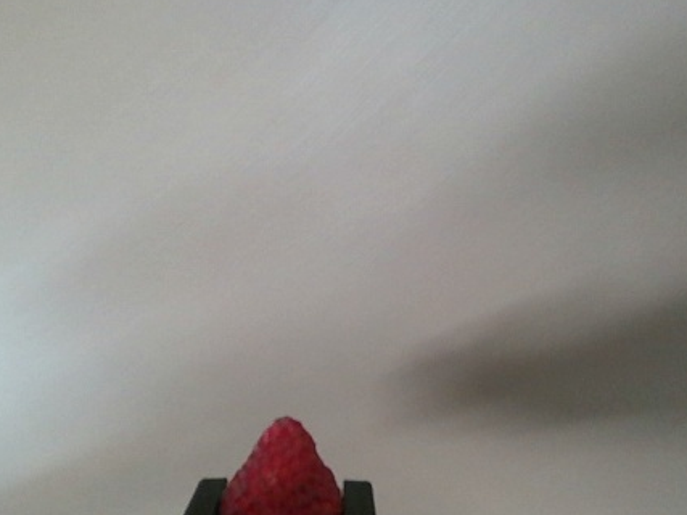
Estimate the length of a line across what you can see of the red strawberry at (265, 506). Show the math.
Physical size ~ 2.7 cm
Opposite edges: (221, 506), (341, 506)
Size in the image = 341 - 221 = 120 px
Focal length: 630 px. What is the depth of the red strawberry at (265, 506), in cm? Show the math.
Distance from the camera = focal length * physical size / size in the image = 630 * 2.7 / 120 = 14.2 cm
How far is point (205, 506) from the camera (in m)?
0.14
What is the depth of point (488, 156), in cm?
18.8
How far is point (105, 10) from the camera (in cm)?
22.2
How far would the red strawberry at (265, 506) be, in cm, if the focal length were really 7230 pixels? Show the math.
Distance from the camera = focal length * physical size / size in the image = 7230 * 2.7 / 120 = 162.7 cm
